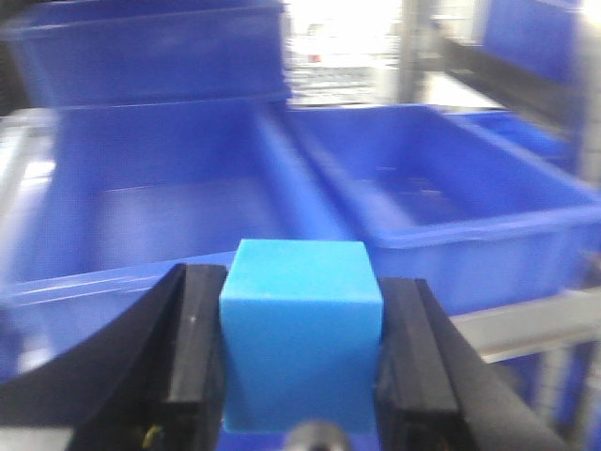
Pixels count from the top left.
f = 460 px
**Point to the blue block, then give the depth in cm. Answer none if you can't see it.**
x=302, y=319, 10.0 cm

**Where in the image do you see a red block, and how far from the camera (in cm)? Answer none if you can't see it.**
none

